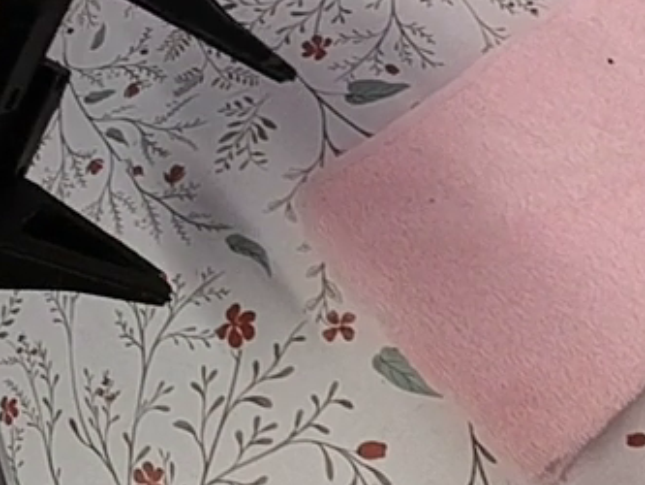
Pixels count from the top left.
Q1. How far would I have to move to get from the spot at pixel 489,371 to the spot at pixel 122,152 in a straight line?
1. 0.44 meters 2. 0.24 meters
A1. 2

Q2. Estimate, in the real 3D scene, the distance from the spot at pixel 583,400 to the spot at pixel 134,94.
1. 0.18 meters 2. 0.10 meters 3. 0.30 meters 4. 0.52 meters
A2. 3

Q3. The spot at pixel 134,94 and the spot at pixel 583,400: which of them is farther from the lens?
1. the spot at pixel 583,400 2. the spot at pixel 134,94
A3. 2

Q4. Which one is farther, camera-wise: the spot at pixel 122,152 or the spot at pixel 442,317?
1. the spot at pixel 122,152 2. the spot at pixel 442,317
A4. 1

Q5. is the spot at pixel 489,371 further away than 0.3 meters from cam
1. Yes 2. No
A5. 2

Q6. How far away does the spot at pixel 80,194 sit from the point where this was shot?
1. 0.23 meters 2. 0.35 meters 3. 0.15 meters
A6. 2

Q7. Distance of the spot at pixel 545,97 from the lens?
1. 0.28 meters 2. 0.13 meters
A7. 1

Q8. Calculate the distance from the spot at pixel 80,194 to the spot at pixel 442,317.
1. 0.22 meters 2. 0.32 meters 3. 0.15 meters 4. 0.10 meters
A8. 1

